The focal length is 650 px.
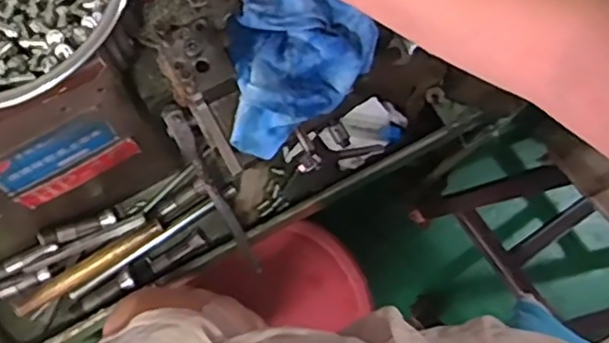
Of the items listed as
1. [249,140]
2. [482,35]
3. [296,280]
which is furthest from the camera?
[296,280]

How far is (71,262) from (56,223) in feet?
0.155

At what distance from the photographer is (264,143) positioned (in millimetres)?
470

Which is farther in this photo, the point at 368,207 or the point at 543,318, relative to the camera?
the point at 368,207

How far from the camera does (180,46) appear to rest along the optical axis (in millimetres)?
448

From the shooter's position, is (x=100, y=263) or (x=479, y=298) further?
(x=479, y=298)

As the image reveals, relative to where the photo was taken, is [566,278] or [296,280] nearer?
[296,280]

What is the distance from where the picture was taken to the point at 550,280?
1355 mm

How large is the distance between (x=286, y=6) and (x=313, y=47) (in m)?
0.035

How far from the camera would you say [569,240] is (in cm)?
136.1

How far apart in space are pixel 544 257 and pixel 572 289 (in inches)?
3.14

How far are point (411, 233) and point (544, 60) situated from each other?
1030 mm

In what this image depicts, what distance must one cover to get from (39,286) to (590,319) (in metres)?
0.831

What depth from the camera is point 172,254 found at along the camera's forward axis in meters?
0.653

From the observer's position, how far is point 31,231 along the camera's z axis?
2.051ft

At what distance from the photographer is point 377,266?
4.507ft

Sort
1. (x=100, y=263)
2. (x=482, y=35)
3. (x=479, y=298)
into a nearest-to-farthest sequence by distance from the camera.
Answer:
(x=482, y=35) < (x=100, y=263) < (x=479, y=298)

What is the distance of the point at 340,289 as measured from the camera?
970 mm

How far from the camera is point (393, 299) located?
1363 millimetres

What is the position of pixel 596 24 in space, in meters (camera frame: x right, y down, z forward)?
(0.141, -0.071, 0.324)

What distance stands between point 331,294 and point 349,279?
0.041 meters

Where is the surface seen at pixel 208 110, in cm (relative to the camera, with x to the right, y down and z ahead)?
(-7.0, -4.4, 46.6)

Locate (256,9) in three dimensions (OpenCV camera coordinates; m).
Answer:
(-0.034, -0.116, 0.466)
